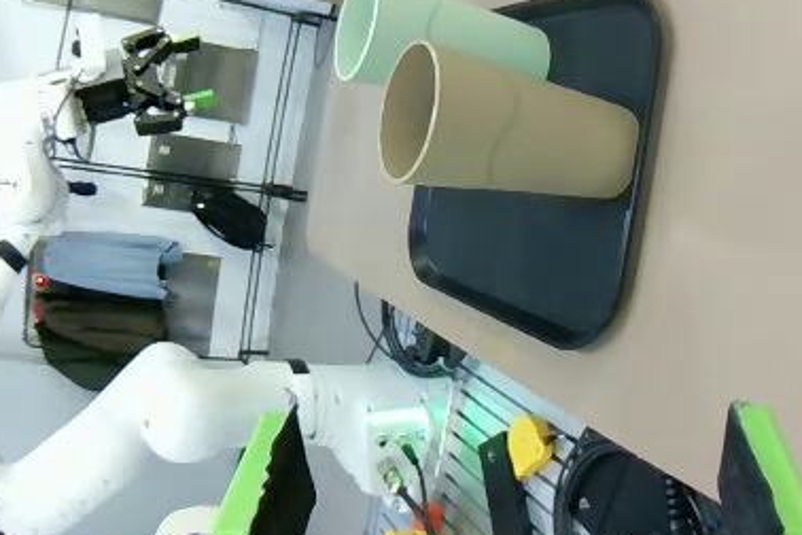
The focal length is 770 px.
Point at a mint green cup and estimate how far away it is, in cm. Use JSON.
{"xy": [391, 11], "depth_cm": 52.7}
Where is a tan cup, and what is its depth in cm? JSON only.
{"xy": [465, 122], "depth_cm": 42.5}
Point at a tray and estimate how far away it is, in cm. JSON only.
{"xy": [531, 260], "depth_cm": 60.5}
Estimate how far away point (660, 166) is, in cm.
49.2
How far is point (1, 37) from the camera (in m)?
3.383
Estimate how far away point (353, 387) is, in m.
0.978
